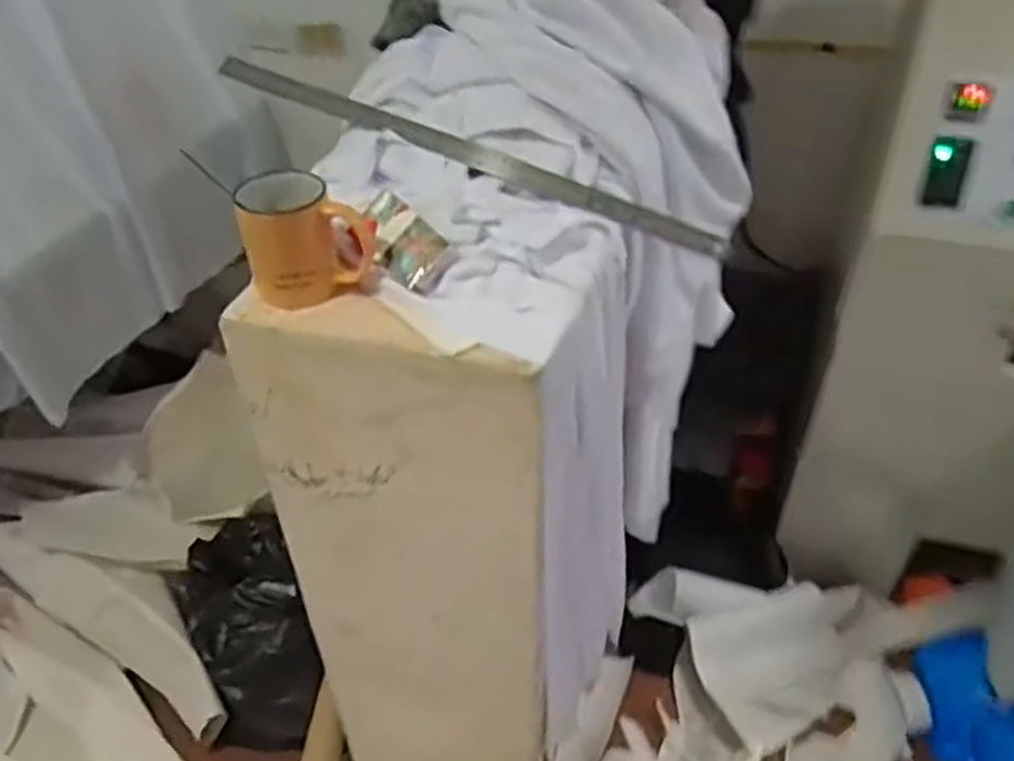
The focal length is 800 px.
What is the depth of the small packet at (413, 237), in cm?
71.5
